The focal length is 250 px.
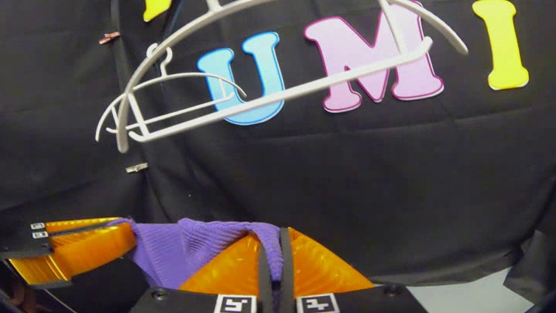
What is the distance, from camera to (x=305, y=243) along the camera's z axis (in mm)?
127

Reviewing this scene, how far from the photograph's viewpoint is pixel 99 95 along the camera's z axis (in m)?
0.885

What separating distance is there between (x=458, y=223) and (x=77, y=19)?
188.8 cm

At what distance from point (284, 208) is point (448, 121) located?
2.009ft

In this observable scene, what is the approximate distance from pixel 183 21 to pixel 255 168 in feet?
2.145

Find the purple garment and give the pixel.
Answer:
[187,245]

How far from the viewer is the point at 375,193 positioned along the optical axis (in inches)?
27.91

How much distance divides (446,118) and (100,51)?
139.1 centimetres

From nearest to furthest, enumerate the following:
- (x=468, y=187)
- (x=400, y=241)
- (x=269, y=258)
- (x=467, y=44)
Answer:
(x=269, y=258) < (x=467, y=44) < (x=468, y=187) < (x=400, y=241)

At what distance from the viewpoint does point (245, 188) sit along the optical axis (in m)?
0.885

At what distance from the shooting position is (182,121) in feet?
2.939

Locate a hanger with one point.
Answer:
[171,94]

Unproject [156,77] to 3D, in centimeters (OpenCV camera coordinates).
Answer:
(-48.7, -34.1, 85.5)

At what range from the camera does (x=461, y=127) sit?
0.531 meters

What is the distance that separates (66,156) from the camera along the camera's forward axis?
732 millimetres

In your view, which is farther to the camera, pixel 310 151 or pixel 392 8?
pixel 310 151

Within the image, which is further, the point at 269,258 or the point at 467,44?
the point at 467,44

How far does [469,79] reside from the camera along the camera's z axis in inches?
18.57

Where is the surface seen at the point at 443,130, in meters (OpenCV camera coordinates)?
(0.444, -0.058, 0.556)
